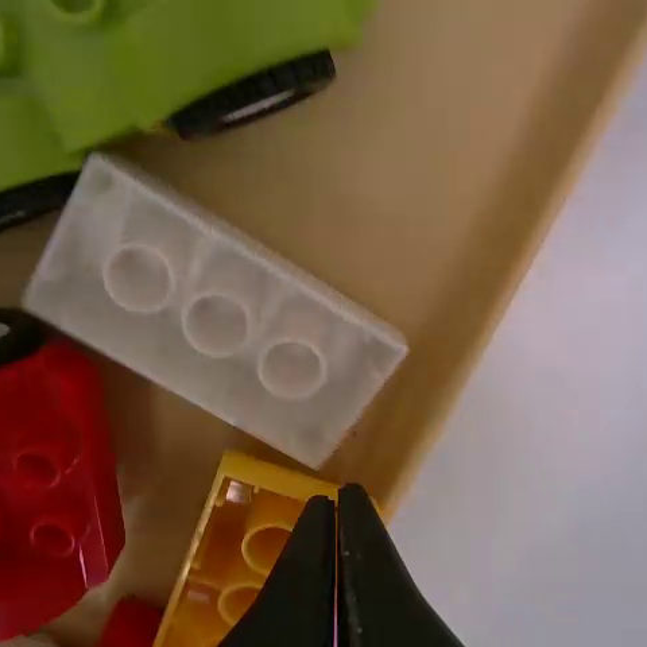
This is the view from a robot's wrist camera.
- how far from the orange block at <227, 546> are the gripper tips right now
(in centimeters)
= 3.4
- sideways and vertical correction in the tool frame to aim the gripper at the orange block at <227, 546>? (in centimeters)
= left by 2.3 / down by 2.1
